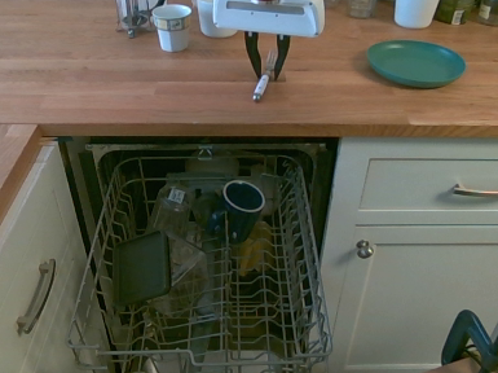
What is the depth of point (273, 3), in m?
0.88
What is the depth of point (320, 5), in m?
0.86
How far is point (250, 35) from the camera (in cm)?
93.7
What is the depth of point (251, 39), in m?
0.94
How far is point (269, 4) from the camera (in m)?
0.88
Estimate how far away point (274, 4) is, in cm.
87.6
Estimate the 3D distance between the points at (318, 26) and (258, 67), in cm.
15.8
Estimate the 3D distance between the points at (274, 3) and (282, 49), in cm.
8.8
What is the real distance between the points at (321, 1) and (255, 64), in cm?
17.1
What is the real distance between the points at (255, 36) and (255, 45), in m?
0.02
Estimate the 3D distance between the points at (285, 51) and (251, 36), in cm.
6.7
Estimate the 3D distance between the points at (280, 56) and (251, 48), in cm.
5.6
